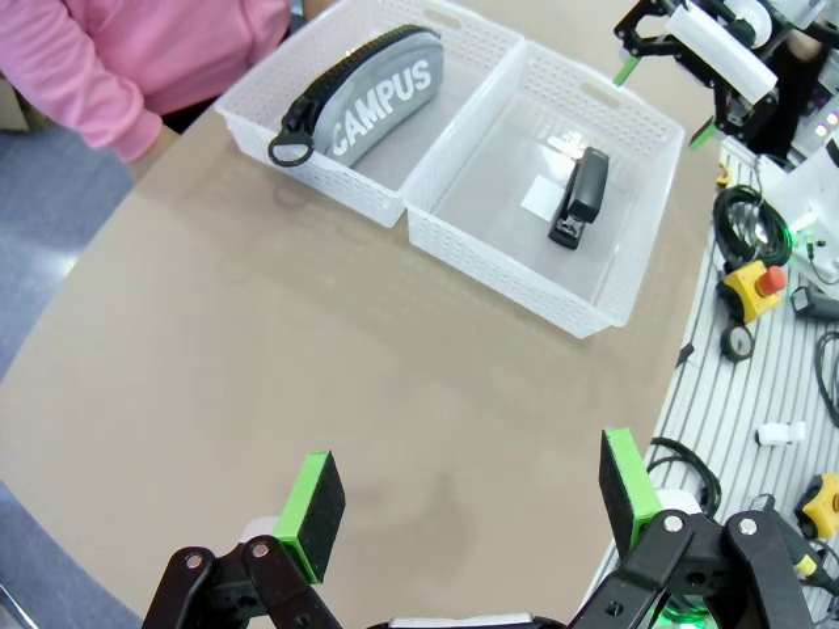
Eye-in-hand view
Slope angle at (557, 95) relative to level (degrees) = 84
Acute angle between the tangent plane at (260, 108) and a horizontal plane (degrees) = 79
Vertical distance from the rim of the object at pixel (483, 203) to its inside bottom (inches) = 2.8
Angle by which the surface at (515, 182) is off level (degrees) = 1
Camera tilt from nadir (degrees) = 21
